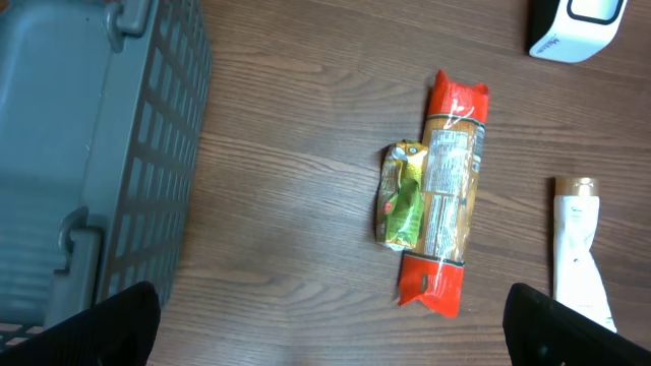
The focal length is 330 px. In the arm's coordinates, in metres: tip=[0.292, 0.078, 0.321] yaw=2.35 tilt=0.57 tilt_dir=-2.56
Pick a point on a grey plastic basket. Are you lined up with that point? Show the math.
Grey plastic basket: pixel (109, 201)
Spot straight below the gripper: (293, 236)
Error right in the image ≈ -0.106 m
Error up in the image ≈ 0.031 m
Image right, in the arm's axes = (cos(yaw), sin(yaw)) = (cos(2.35), sin(2.35)) = (-0.703, 0.711)
Image up, in the arm's axes = (-sin(yaw), cos(yaw)) = (-0.711, -0.703)
Move = error right × image right + error up × image up = -0.106 × (-0.703, 0.711) + 0.031 × (-0.711, -0.703) = (0.052, -0.097) m
Target = tip + move = (0.292, 0.078) + (0.052, -0.097) = (0.344, -0.019) m
Length of the move = √(0.052² + (-0.097)²) = 0.110 m
Lined up (within 0.02 m)? 0.110 ≥ 0.02, so no
